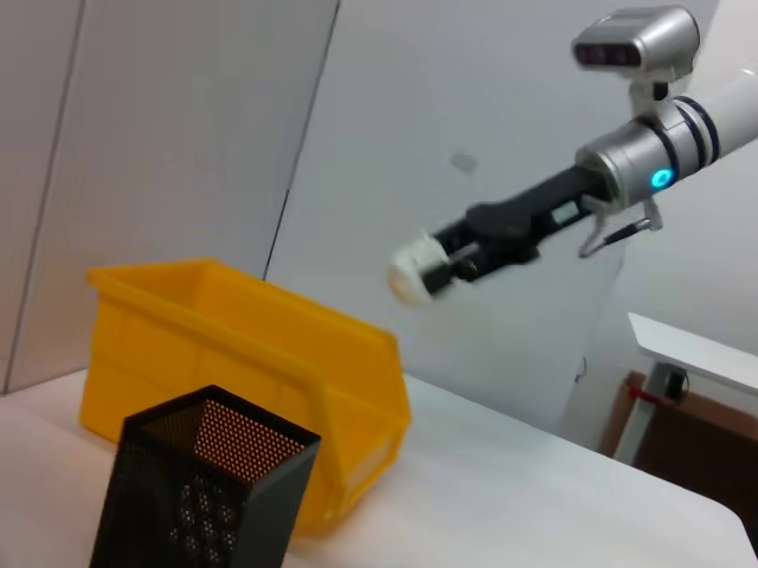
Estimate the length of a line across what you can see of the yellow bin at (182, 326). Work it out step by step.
Physical span ~ 24.1 cm
Opposite edges: (95, 328), (396, 454)
Span in pixels = sqrt((396 - 95)**2 + (454 - 328)**2) = 326 px
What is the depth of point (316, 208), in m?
0.888
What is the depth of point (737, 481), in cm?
230.8
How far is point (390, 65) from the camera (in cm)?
83.0
